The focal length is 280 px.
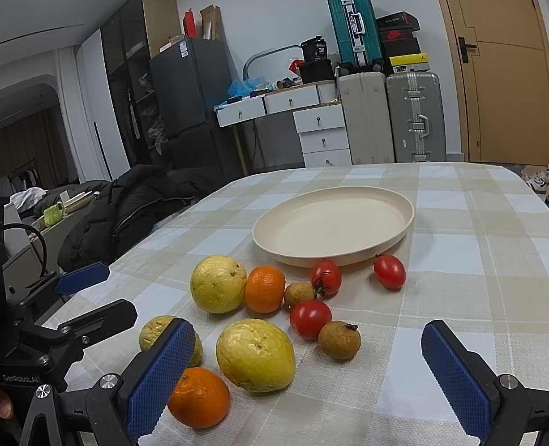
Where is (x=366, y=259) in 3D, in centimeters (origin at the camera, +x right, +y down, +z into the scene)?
(8.9, 3.5, 25.3)

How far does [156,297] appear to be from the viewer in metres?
0.30

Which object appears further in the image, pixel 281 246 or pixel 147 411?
pixel 281 246

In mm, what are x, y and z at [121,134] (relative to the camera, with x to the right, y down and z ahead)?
(-1778, -1037, 2701)

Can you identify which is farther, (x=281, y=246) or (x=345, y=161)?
(x=345, y=161)

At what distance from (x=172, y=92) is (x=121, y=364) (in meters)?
2.45

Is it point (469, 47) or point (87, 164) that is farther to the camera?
point (87, 164)

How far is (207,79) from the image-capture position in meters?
2.05

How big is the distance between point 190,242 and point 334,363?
32.2 cm

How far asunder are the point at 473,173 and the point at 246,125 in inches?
88.11

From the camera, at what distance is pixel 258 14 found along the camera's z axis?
1936 millimetres

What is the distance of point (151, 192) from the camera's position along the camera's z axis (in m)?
0.88

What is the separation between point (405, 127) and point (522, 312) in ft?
5.84

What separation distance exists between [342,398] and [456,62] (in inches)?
94.88

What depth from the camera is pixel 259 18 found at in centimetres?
195.1

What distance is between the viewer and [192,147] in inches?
91.32

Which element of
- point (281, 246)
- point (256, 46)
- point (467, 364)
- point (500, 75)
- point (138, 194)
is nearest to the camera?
point (467, 364)

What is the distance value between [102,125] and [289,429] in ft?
12.03

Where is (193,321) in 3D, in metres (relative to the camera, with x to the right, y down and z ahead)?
(-0.081, 0.095, 0.250)

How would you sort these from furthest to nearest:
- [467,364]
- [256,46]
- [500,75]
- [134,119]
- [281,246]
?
[134,119] → [256,46] → [500,75] → [281,246] → [467,364]

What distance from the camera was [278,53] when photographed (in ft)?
6.73

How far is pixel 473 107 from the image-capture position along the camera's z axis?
1.65 meters

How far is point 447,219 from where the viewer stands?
0.30 metres
